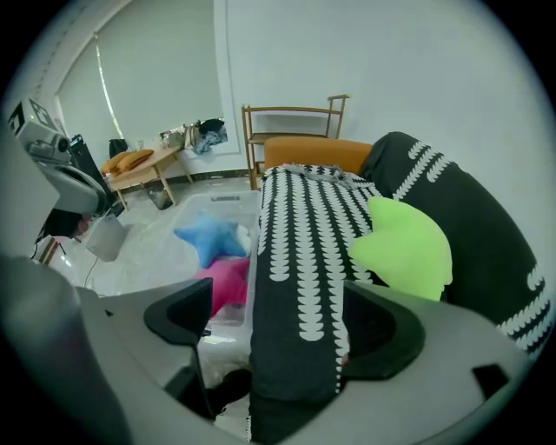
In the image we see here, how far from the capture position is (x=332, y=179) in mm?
571

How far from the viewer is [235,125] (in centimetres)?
105.1

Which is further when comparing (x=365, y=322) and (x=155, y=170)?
(x=155, y=170)

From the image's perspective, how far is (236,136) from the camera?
1.127 m

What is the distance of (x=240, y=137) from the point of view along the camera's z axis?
1139 millimetres

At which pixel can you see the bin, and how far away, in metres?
(222, 201), 0.746 metres

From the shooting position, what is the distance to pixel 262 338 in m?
0.218

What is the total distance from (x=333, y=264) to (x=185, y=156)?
167.7 centimetres

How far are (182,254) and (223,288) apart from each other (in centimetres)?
34.8

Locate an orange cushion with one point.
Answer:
(136, 160)

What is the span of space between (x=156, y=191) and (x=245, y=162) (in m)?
0.969

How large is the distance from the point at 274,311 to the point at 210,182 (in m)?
1.502

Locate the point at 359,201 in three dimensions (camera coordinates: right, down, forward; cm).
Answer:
(34.8, -6.8, 47.6)

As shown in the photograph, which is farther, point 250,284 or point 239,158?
point 239,158

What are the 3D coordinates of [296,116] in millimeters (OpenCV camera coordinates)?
(210, -905, 1001)

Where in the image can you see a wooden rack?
(268, 136)

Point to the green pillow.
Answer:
(403, 249)

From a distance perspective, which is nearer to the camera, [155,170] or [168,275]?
[168,275]

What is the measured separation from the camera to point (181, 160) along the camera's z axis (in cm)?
126.1

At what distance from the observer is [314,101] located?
2.895ft

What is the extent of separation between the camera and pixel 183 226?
24.62 inches
